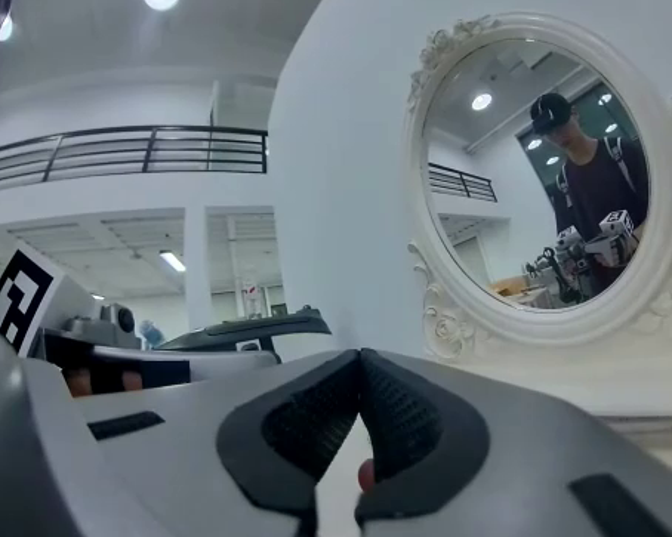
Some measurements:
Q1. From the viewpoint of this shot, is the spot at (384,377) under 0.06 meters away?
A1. No

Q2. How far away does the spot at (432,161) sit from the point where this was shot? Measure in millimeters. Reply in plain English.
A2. In this image, the depth of the spot at (432,161) is roughly 504 millimeters.

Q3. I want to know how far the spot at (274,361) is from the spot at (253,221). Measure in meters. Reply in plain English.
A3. The spot at (274,361) and the spot at (253,221) are 3.105 meters apart.

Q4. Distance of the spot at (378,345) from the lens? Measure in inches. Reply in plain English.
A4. The spot at (378,345) sits 33.3 inches from the camera.

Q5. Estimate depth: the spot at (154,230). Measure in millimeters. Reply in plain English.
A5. In camera coordinates, the spot at (154,230) has a depth of 2762 millimeters.

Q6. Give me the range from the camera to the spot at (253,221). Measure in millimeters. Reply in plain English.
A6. From where the picture was taken, the spot at (253,221) is about 2959 millimeters away.

